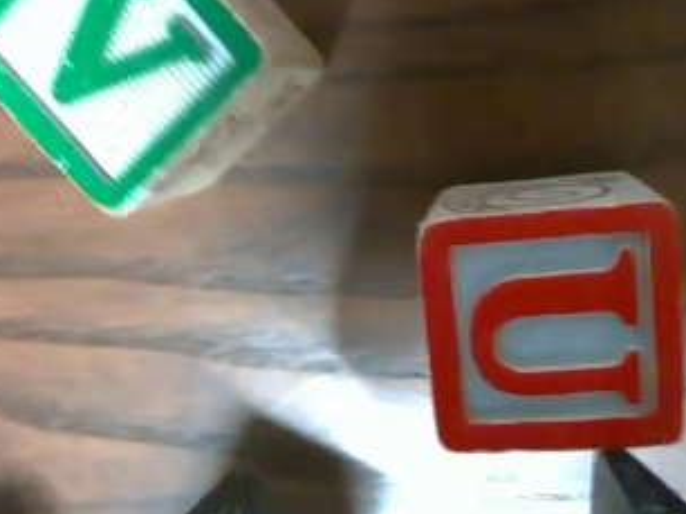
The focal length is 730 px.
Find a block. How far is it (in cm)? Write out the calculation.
Location: (545, 252)
Edge pixels: (425, 315), (681, 308)
Size in the image = √((681 - 425)² + (315 - 308)²) = 256 px
Physical size ≈ 2.9 cm
Depth = focal length · physical size / size in the image = 730 · 2.9 / 256 = 8.3 cm
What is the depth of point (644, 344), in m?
0.084
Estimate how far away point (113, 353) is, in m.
0.127
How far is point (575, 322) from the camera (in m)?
0.085
